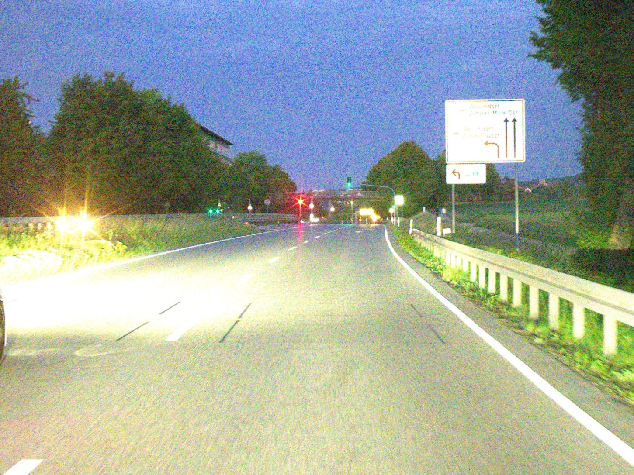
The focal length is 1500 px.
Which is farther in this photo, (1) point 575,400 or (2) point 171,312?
(2) point 171,312

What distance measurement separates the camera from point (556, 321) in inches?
810

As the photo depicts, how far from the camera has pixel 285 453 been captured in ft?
29.9

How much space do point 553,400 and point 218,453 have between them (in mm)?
3578

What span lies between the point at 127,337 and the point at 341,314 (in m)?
4.18

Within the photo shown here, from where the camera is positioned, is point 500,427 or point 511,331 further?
point 511,331

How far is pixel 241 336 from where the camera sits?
1694cm

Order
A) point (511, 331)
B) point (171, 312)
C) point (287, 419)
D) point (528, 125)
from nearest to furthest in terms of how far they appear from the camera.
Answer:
1. point (287, 419)
2. point (511, 331)
3. point (171, 312)
4. point (528, 125)

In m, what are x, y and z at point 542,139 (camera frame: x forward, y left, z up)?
(47.53, -7.18, 3.08)

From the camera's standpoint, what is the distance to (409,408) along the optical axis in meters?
11.2

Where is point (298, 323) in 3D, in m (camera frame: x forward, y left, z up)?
(18.86, 0.23, -1.07)

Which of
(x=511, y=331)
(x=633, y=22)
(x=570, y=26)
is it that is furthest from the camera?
(x=570, y=26)

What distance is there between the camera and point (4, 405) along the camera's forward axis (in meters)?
11.1

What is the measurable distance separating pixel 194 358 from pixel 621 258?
14.8 m

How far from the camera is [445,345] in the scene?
16.2 m

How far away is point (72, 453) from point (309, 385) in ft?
12.8

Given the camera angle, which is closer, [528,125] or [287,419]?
[287,419]

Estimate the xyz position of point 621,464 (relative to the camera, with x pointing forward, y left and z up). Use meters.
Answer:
(8.80, -1.80, -1.33)

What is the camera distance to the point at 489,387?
12.4 metres

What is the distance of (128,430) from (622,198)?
64.0ft

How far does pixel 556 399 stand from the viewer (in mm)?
11726

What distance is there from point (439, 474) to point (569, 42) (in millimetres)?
23037

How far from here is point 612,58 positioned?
27.3m
